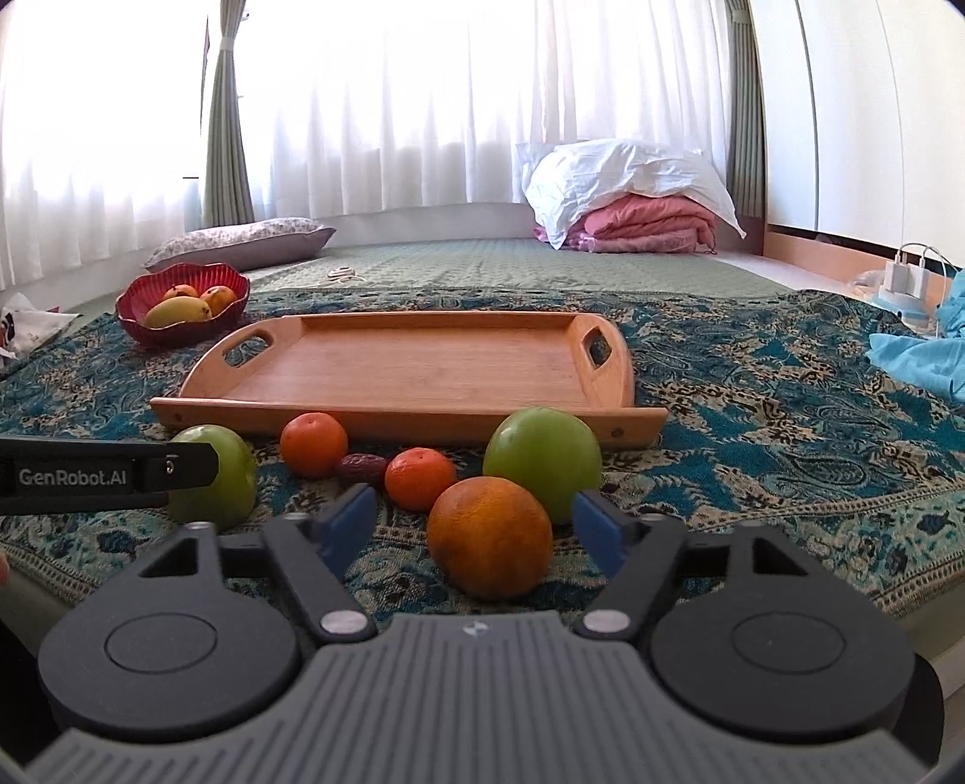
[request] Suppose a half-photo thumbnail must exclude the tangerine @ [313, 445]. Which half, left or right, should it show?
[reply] Right.
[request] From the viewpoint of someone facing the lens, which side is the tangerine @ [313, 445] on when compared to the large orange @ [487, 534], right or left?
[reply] Right.
